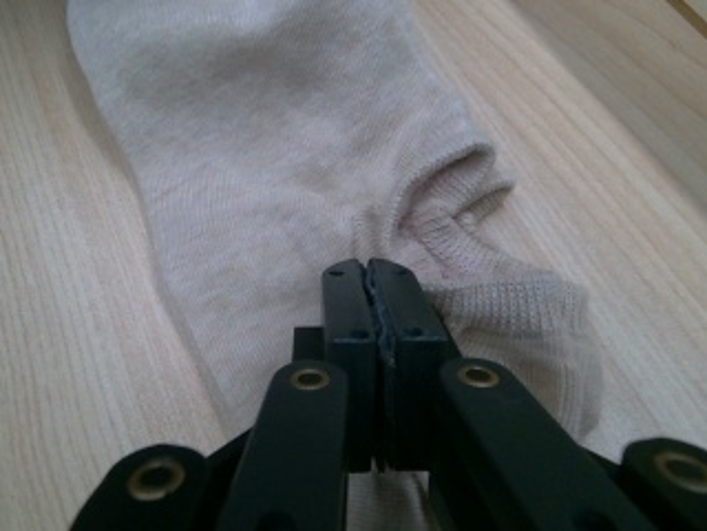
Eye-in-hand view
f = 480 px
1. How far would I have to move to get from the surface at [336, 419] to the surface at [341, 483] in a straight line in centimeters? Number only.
0.9
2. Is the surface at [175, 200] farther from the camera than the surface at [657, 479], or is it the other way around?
surface at [175, 200]
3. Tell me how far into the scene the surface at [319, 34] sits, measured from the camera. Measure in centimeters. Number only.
12.3
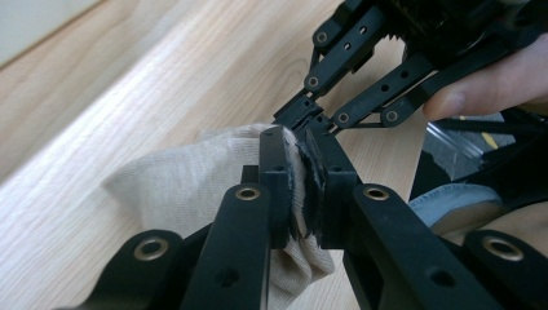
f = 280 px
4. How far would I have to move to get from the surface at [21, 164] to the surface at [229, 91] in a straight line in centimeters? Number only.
11.4
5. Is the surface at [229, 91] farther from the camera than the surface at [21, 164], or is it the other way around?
surface at [229, 91]
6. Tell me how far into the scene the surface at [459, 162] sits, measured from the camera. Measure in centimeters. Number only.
104.8
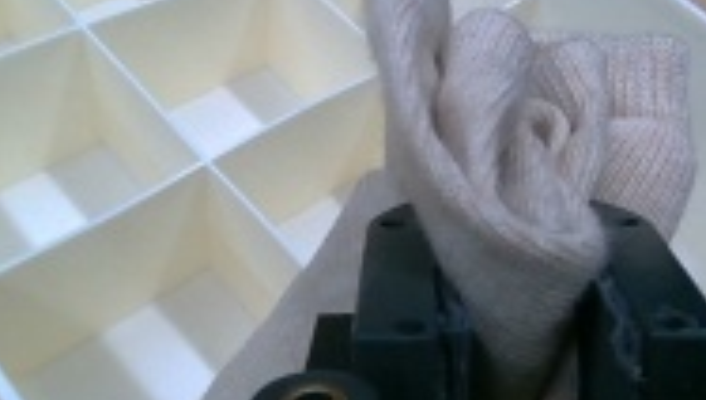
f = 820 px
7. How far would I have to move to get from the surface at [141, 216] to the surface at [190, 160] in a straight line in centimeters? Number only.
2.1
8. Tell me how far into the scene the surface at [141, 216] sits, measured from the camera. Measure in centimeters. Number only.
20.2
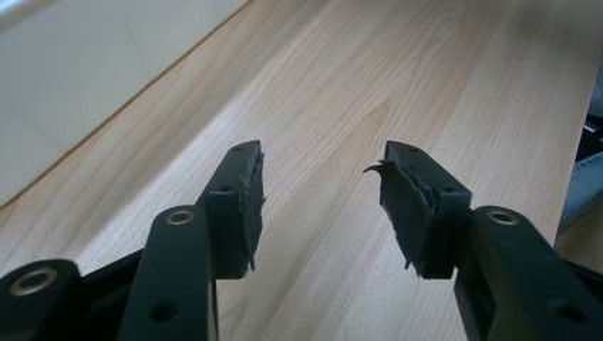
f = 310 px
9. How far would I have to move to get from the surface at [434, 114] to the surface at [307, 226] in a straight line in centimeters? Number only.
11.2
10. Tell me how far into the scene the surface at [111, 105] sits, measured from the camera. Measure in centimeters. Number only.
16.4
